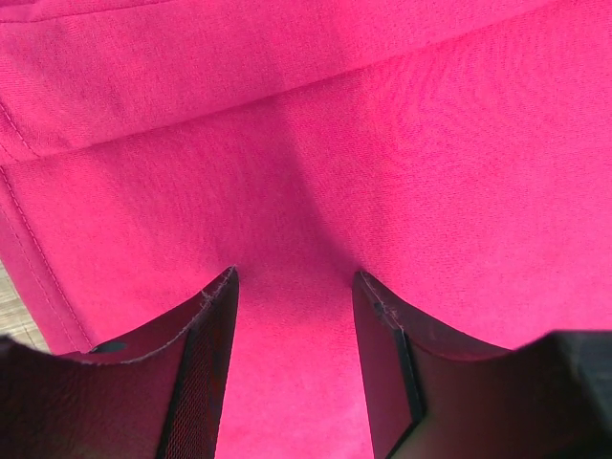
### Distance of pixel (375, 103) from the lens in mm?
125

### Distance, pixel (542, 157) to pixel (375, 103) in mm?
64

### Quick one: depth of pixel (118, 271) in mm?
153

